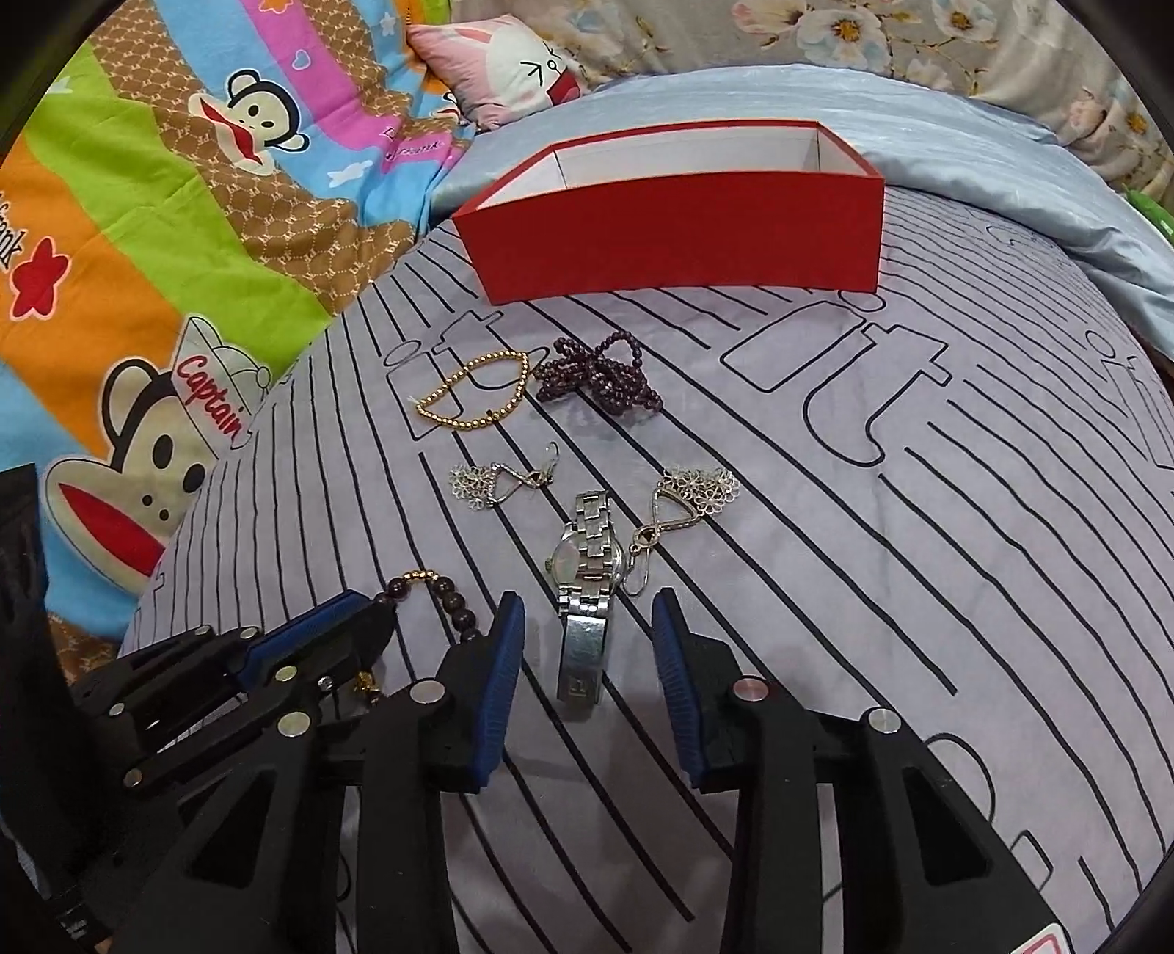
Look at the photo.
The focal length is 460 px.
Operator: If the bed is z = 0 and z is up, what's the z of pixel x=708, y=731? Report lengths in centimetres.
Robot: Its height is 4.6 cm.
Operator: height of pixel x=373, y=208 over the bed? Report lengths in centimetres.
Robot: Its height is 4.7 cm.
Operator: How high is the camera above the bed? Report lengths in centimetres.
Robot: It's 12.8 cm up.
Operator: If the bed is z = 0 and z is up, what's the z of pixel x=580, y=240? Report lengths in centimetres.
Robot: Its height is 3.4 cm.
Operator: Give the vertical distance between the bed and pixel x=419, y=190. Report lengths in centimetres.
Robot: It's 4.1 cm up.
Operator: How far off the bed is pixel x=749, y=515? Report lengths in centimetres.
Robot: Its height is 0.0 cm.
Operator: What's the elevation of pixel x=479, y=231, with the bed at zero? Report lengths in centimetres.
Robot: It's 5.1 cm up.
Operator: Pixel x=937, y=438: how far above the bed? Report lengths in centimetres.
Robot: Its height is 0.0 cm.
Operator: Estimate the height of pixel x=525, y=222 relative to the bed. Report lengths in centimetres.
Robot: It's 5.0 cm up.
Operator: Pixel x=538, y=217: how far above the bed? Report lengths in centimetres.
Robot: Its height is 5.2 cm.
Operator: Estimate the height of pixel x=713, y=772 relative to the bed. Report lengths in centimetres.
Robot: It's 4.9 cm up.
